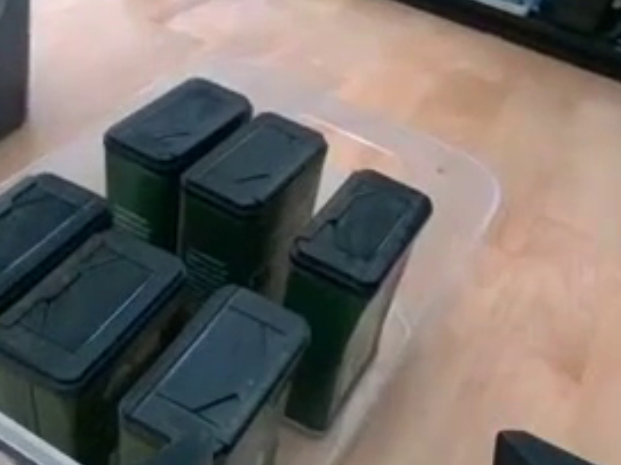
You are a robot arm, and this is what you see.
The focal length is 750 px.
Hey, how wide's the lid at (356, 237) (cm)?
Maybe 3.0 centimetres.
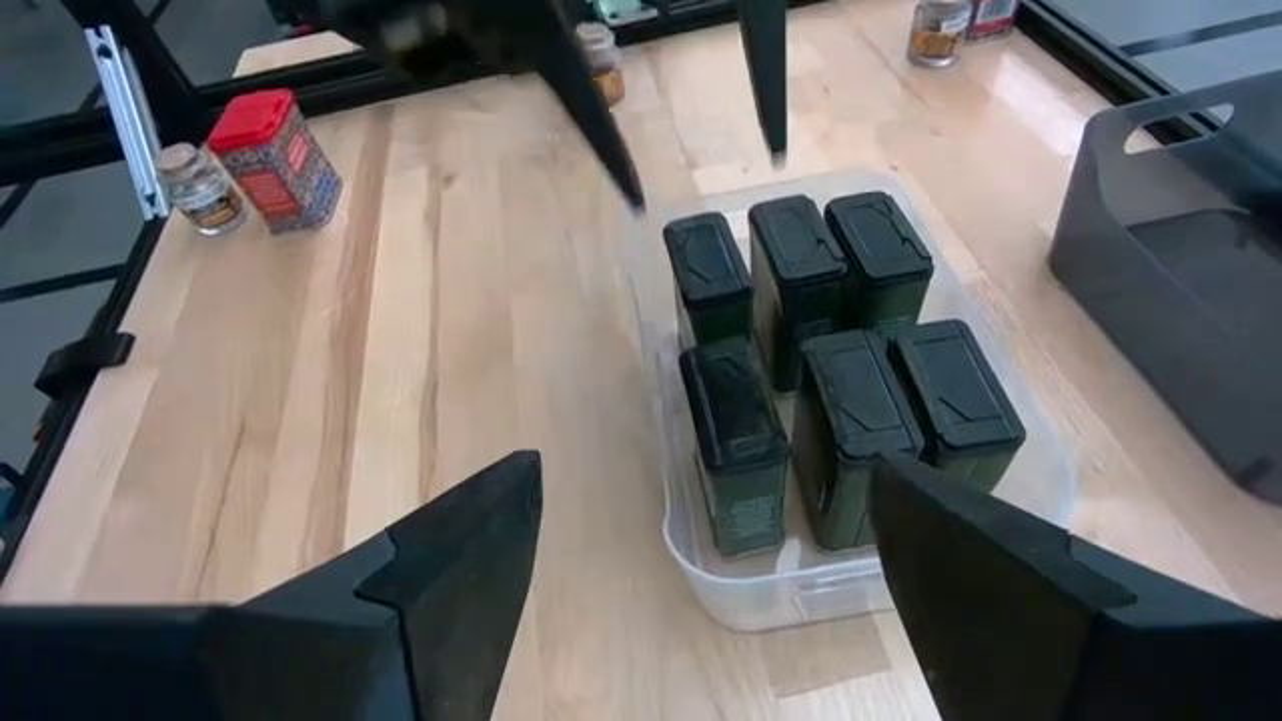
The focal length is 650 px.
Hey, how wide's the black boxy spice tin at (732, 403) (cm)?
Maybe 3.1 centimetres.
